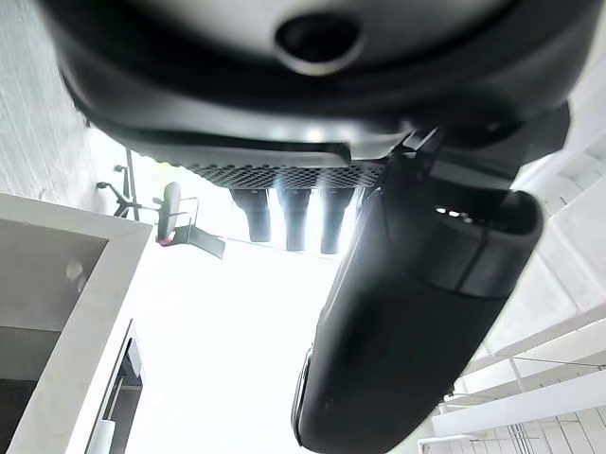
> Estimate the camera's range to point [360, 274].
2.4 inches.
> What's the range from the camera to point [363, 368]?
2.7 inches.
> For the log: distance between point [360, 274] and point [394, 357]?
0.8 inches.
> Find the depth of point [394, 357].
2.5 inches.
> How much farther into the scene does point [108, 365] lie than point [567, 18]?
13.6 inches.
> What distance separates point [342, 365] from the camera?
2.8 inches.
